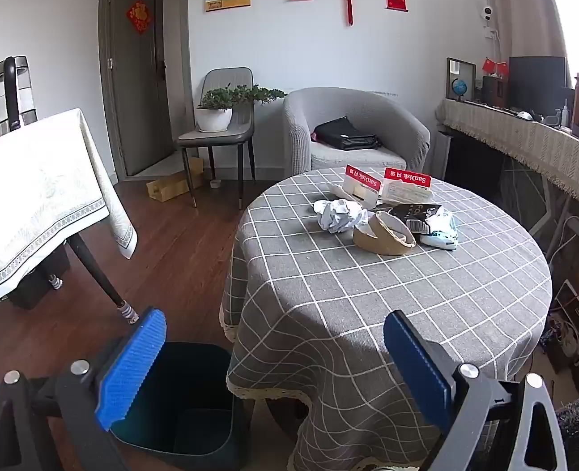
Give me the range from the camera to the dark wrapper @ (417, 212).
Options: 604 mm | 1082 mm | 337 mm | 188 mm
337 mm

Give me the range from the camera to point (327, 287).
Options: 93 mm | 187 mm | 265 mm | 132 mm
265 mm

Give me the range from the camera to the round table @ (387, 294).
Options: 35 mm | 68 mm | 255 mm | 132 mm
255 mm

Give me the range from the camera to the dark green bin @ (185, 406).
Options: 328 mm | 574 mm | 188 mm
574 mm

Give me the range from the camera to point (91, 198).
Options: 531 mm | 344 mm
531 mm

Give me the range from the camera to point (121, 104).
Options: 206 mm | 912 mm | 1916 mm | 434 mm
1916 mm

